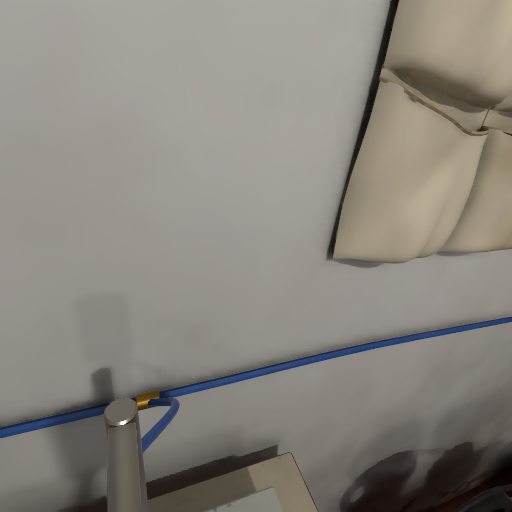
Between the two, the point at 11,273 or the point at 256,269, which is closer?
the point at 11,273

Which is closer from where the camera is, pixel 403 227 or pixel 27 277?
pixel 27 277

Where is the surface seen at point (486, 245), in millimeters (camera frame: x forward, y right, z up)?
(489, 346, 16)

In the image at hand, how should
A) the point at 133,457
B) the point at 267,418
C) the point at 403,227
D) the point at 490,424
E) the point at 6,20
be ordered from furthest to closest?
the point at 490,424 > the point at 267,418 > the point at 403,227 > the point at 6,20 > the point at 133,457

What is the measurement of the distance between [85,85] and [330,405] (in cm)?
63.0

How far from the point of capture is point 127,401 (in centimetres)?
22.9

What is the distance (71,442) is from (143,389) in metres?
0.119

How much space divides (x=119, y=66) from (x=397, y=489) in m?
1.277

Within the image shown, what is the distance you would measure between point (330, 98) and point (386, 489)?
1116 mm

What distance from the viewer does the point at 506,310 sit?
0.704m

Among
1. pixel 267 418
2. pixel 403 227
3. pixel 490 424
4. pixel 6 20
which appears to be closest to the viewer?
pixel 6 20

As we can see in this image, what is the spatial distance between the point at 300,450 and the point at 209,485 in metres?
0.232

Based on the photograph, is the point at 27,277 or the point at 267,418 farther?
the point at 267,418

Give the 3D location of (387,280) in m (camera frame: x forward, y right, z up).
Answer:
(0.512, 0.207, -0.039)

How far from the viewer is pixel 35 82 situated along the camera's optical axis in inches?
9.82

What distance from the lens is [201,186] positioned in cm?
33.4

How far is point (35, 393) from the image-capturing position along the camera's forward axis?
0.380 metres

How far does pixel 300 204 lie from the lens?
0.387 metres

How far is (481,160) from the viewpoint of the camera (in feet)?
1.390

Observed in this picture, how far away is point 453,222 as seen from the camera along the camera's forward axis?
0.425 m

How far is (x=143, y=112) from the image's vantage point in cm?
28.5

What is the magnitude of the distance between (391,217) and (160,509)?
20.67 inches

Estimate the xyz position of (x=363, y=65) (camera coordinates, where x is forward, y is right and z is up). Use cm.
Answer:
(33.5, 11.1, 19.6)
